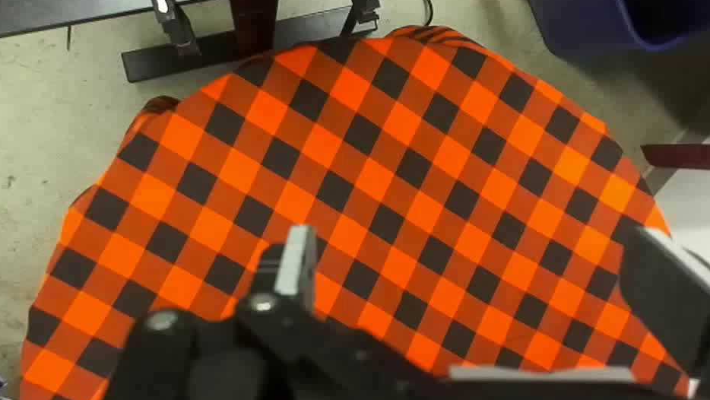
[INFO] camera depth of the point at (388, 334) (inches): 29.7
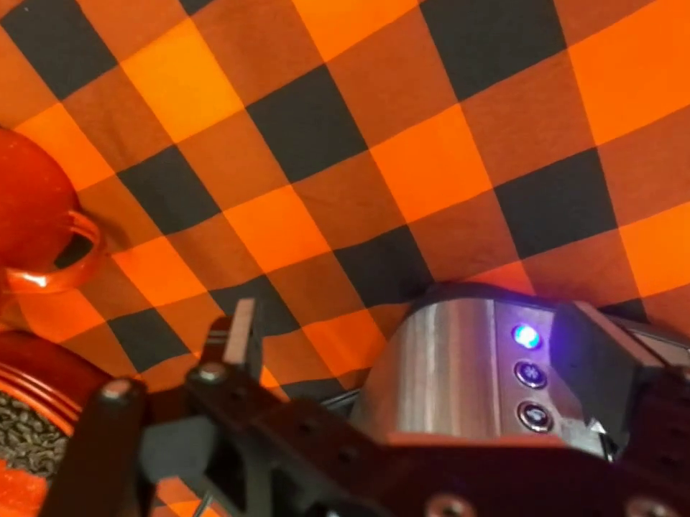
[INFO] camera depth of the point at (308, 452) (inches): 3.4
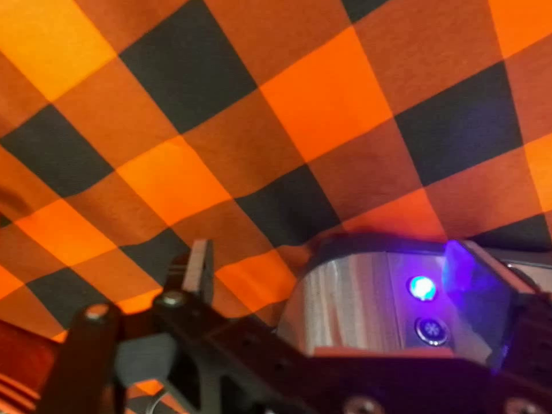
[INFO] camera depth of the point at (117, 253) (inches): 9.1
